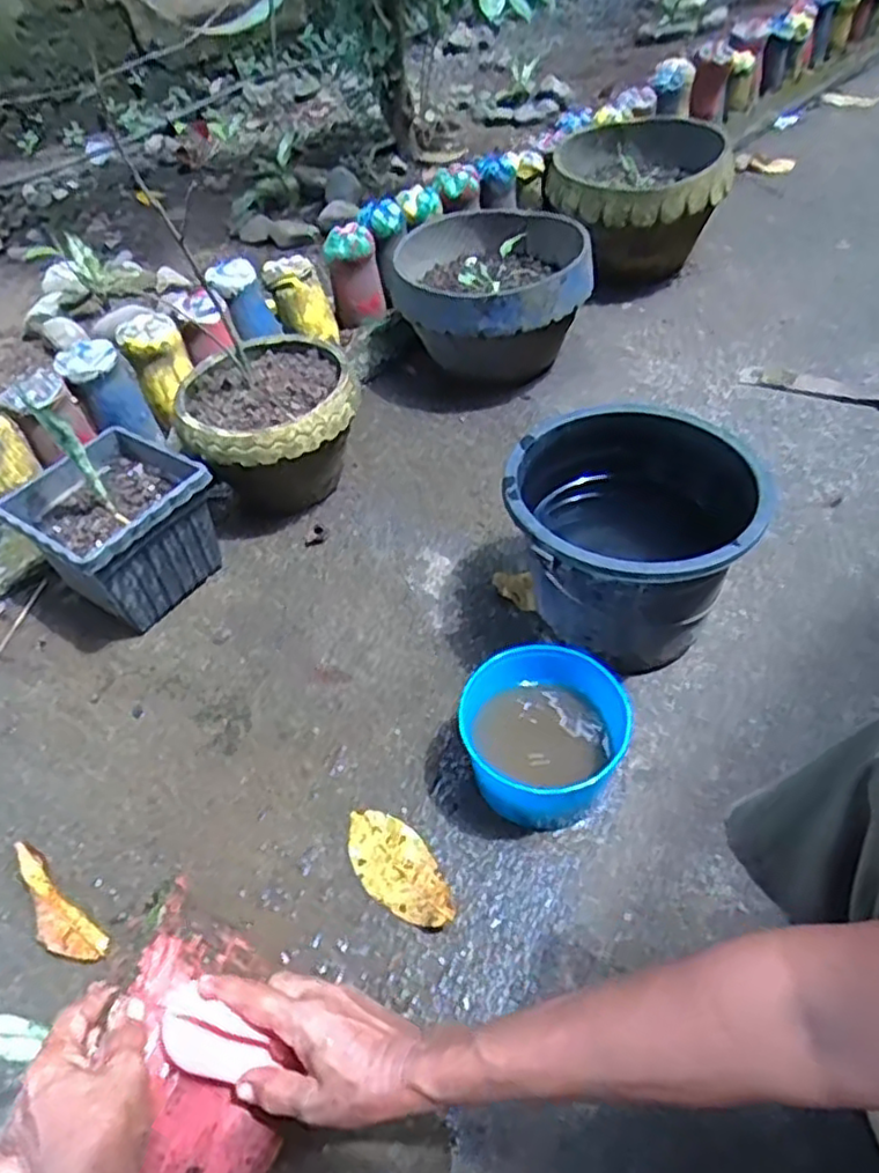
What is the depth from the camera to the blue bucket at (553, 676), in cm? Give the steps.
Edge pixels: (546, 644), (546, 831)
Real size parallel to the image plane ≈ 19.4 cm
Size in pixels = 831 − 644 = 187 px
Focal length ≈ 750 px
Distance = focal length × real size ÷ size in pixels = 750 × 19.4 ÷ 187 = 77.8 cm
